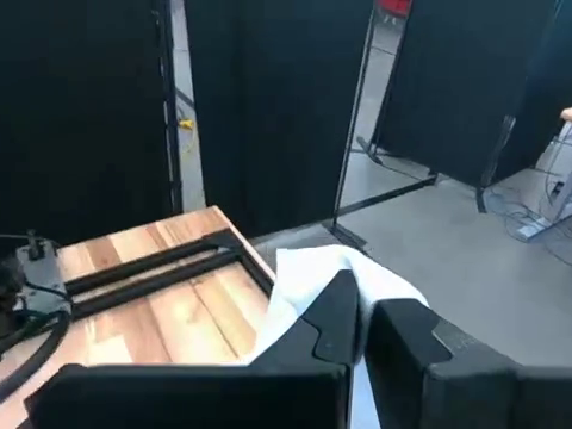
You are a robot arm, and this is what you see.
Query: Need depth of the spot at <110, 227> from the camera. I need it in m. Answer in JSON.
Result: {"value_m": 1.52}
Query: Find the depth of the spot at <41, 147>. I need it in m. Answer in JSON.
Result: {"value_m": 1.25}
Query: Which one is closer to the lens, the spot at <564, 132> or the spot at <296, 225>, in this image? Answer in JSON.
Result: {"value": "spot at <296, 225>"}
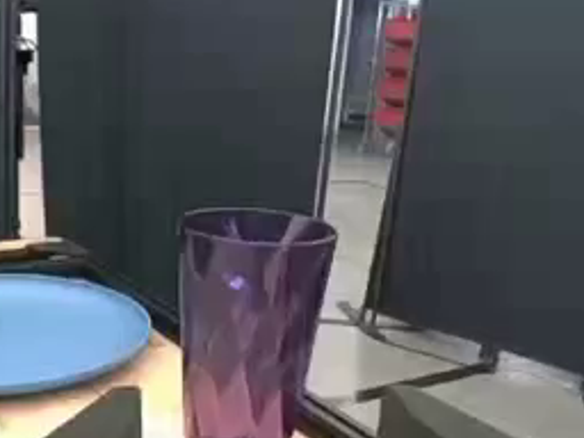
Query: Need depth of the spot at <284, 103> from the camera. I need it in m. Answer in JSON.
Result: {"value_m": 1.92}
Query: Find the depth of the spot at <311, 115>. I need it in m. Answer in JSON.
Result: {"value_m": 1.97}
Query: Which one is closer to the lens, the spot at <172, 169> or the spot at <480, 133>, in this image? Answer in JSON.
Result: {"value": "spot at <172, 169>"}
